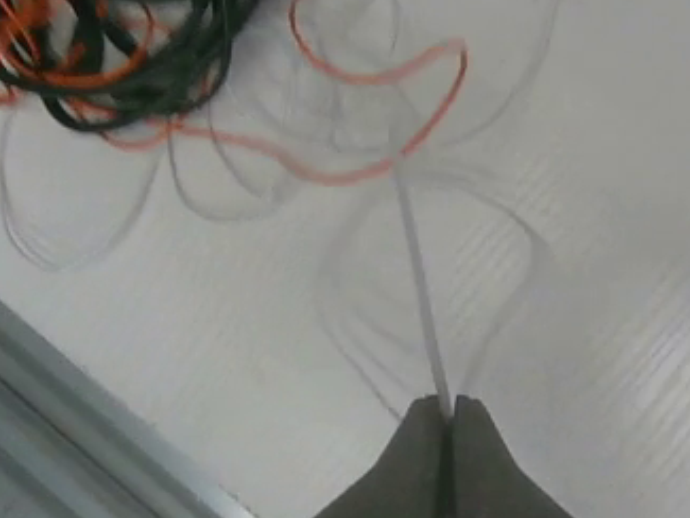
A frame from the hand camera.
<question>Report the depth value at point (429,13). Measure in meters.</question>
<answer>~0.318 meters</answer>
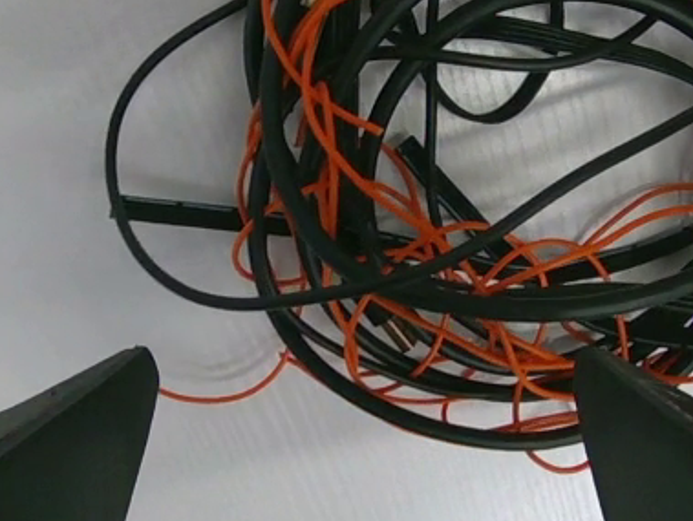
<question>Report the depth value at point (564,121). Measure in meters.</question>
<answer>~0.209 meters</answer>
